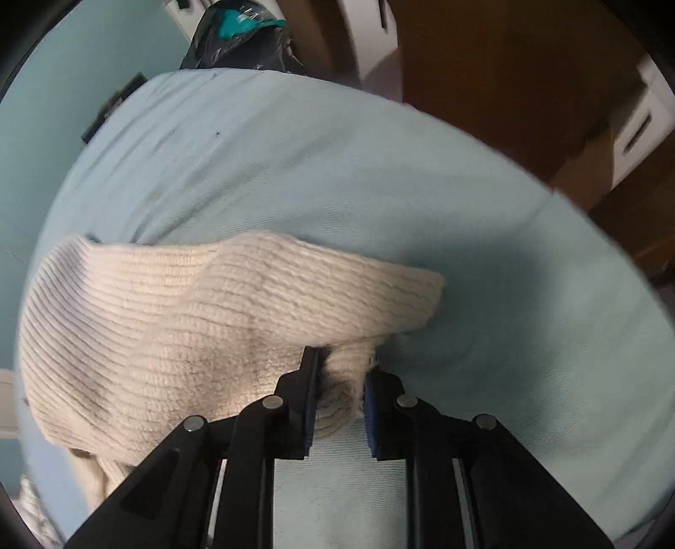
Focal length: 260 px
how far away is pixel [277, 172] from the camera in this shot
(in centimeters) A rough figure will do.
About 17 cm from the camera.
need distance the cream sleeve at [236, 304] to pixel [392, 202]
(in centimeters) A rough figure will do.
Close to 10 cm.
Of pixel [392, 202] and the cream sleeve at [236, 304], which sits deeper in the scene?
That's pixel [392, 202].
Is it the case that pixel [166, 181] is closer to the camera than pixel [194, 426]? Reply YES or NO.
NO
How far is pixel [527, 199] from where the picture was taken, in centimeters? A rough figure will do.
12 cm from the camera.
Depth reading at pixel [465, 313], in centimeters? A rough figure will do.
It's 13 cm away.
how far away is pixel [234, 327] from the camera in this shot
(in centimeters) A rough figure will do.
Pixel [234, 327] sits about 11 cm away.
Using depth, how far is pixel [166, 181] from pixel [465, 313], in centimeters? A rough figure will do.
Straight line: 28 cm.
